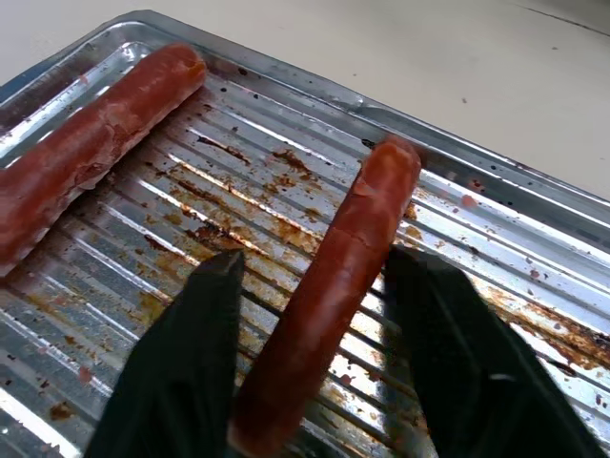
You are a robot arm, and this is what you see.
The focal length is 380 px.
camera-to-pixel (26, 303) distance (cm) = 10.4
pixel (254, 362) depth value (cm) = 9.2
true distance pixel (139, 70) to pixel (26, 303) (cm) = 8.0
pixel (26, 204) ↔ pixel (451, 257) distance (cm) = 11.9
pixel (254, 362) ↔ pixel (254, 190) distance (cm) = 5.6
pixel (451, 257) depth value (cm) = 11.2
